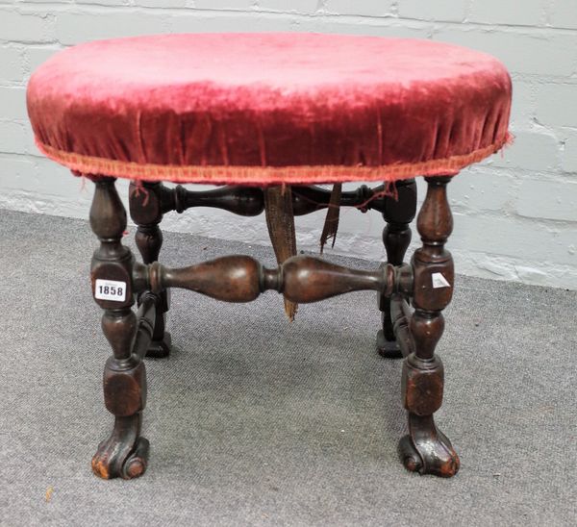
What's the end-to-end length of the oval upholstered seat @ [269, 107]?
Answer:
0.56 m
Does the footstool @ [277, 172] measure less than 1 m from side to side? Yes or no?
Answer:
yes
